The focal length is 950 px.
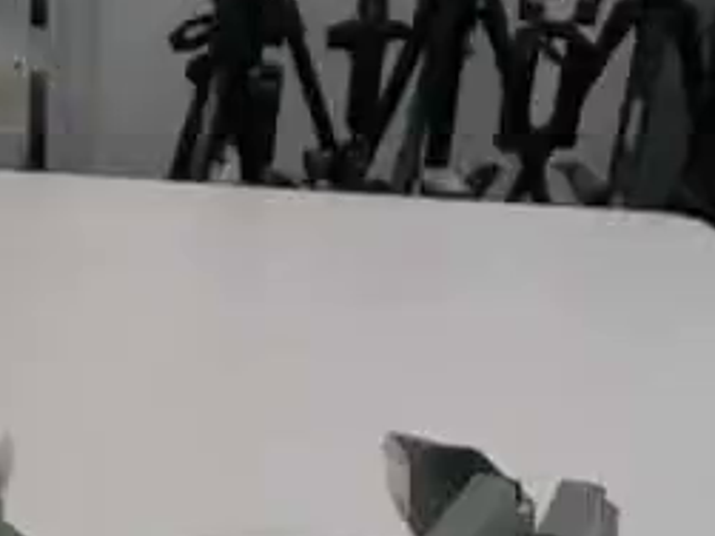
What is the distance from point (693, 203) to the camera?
4.074 feet

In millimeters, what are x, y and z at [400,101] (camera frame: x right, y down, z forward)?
(50, -215, 1250)

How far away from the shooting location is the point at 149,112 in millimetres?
1525

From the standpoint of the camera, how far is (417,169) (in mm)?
1256

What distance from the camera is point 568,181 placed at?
1.372 meters

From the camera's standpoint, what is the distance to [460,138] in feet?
4.456

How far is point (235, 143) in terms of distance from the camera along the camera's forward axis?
43.69 inches

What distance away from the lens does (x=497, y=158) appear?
140.6 cm

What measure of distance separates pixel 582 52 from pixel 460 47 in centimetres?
21.6

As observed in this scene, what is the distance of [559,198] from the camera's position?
140.1 centimetres

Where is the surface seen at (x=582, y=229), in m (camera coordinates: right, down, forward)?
(0.147, -0.026, 0.670)

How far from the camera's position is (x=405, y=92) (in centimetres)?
125.8

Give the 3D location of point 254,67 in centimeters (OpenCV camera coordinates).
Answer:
(-11.7, -22.4, 105.4)
